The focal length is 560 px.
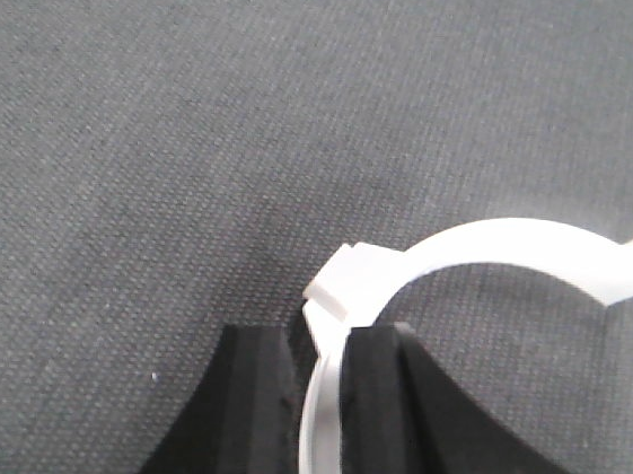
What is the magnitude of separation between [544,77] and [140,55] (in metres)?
0.127

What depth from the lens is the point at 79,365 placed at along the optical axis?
0.127m

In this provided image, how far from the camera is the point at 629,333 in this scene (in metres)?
0.159

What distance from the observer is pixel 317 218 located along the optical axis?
0.149 meters

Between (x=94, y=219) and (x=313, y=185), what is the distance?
0.056 m

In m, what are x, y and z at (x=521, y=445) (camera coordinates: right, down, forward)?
(0.029, 0.030, 0.082)

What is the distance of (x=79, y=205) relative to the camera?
0.139 m

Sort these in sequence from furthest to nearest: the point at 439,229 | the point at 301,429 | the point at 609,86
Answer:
the point at 609,86, the point at 439,229, the point at 301,429

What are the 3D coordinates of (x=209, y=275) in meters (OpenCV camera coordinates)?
(-0.027, 0.010, 0.139)

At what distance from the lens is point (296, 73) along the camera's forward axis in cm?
16.4

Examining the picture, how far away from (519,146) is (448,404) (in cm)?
10.5

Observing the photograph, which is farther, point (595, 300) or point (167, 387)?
point (595, 300)

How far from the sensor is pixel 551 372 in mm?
149

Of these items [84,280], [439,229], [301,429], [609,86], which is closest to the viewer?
[301,429]

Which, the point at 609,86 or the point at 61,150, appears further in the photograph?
the point at 609,86

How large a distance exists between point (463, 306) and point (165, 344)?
77mm

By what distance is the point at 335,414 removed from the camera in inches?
3.28

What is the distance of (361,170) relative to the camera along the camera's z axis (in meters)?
0.157

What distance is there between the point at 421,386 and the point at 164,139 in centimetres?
9.4

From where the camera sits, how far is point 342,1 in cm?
17.7

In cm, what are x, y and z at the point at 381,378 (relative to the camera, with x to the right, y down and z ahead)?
(1.1, 2.3, 9.2)

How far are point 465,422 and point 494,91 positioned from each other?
0.398 feet
